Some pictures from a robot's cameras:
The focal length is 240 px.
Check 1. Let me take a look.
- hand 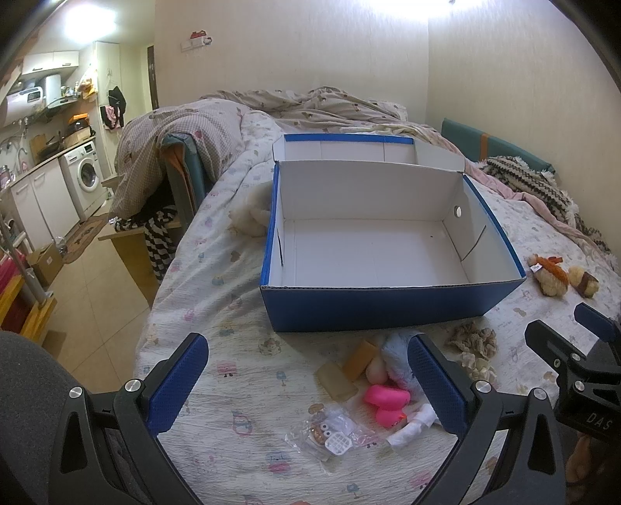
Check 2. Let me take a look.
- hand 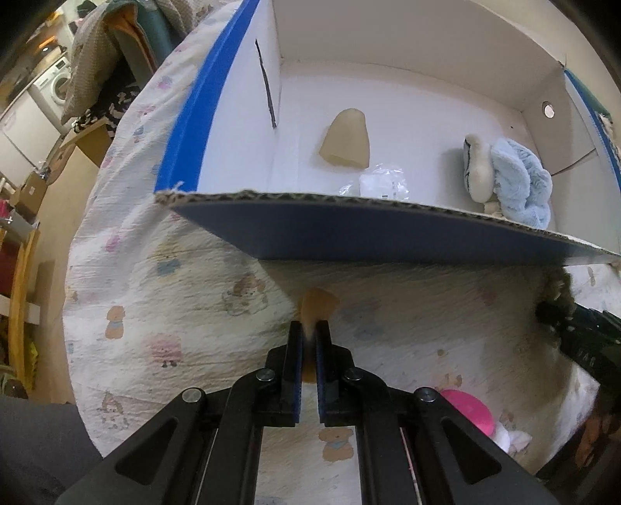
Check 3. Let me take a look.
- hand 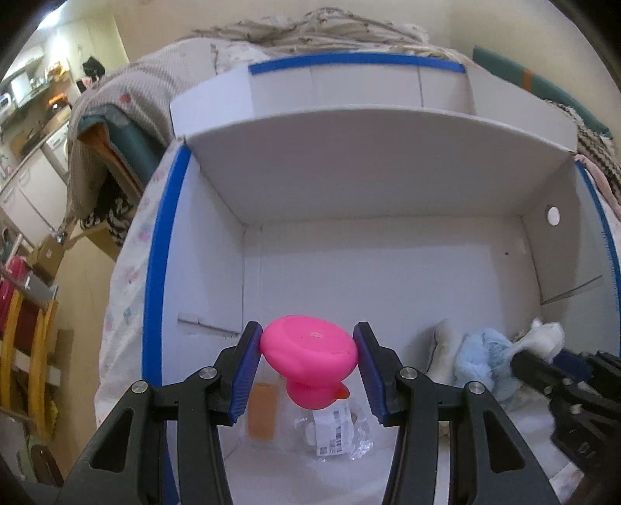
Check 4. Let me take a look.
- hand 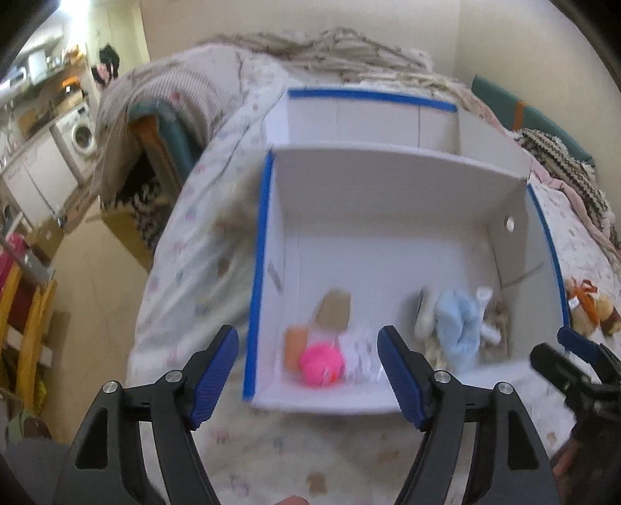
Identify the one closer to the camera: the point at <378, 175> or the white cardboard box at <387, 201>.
the point at <378, 175>

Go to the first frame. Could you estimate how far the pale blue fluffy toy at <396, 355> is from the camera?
roughly 8.7 inches

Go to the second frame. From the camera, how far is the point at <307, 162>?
roughly 6.7 inches

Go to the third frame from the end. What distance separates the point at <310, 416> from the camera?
roughly 4.6 inches

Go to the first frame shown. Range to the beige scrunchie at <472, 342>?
roughly 10.2 inches

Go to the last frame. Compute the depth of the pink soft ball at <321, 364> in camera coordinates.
roughly 8.6 inches

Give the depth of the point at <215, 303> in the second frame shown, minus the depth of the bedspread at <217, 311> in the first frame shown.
-7.0 inches

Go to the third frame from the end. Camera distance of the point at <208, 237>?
roughly 6.1 inches

